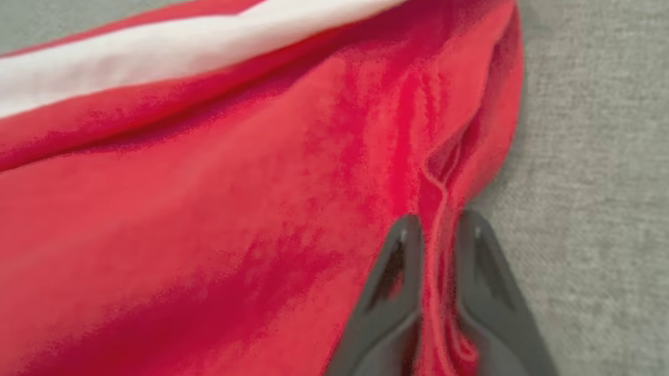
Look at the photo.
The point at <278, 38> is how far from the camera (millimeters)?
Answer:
132 mm
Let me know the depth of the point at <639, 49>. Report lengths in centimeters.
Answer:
10.8 cm
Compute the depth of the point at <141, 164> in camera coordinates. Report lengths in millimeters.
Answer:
135 mm
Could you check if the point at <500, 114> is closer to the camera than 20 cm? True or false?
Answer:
true
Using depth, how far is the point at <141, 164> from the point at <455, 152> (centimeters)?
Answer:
7.4 cm
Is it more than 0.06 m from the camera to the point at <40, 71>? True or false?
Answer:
true
